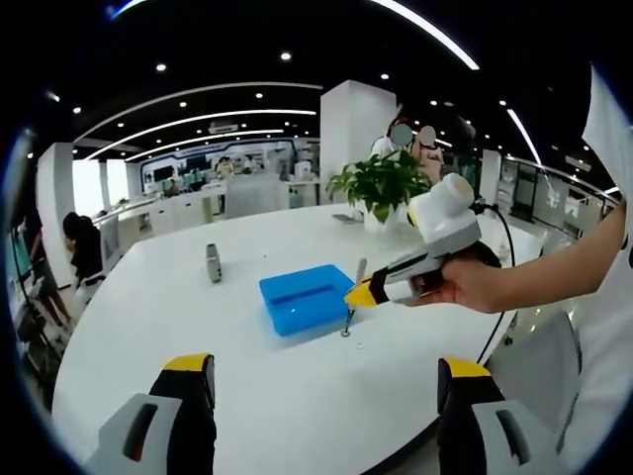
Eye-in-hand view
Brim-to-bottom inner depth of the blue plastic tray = 0.048 metres
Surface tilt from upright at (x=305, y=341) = 90°
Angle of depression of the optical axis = 21°
